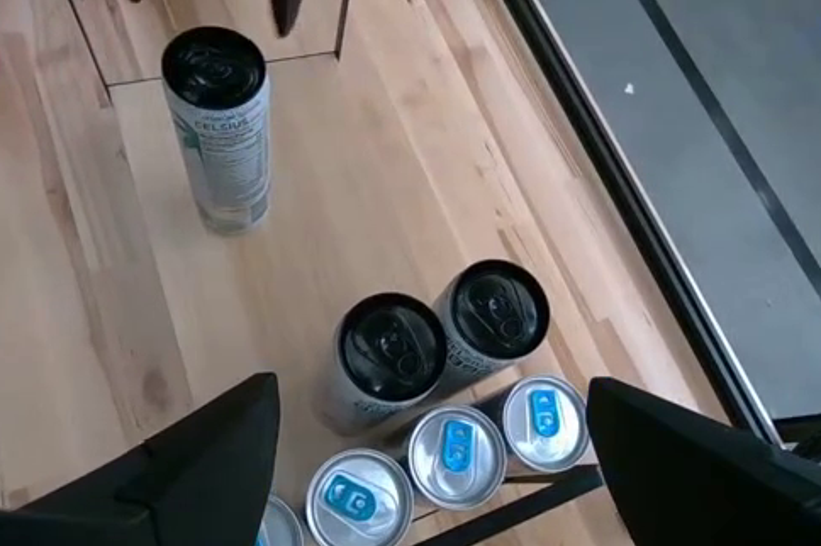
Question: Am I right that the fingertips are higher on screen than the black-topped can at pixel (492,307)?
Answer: No.

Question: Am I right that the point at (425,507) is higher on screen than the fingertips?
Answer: No.

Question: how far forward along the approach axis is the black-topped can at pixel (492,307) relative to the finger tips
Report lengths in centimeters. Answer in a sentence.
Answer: It's 17.1 centimeters.

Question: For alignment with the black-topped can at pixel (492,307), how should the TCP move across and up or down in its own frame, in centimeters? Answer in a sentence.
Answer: Go 4.0 centimeters to the right and 4.8 centimeters down.

